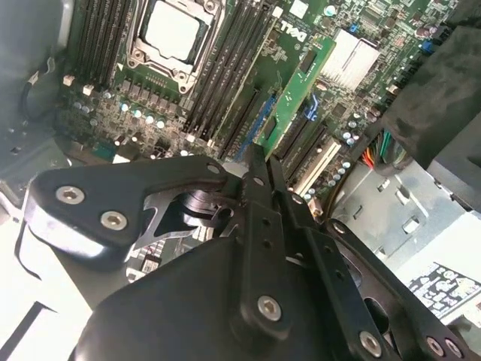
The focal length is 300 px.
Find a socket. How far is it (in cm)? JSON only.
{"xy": [173, 34], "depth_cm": 27.6}
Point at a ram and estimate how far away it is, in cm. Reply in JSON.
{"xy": [296, 93], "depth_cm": 15.8}
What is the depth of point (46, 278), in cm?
7.5
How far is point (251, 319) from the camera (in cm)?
6.1
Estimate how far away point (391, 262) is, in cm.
23.6
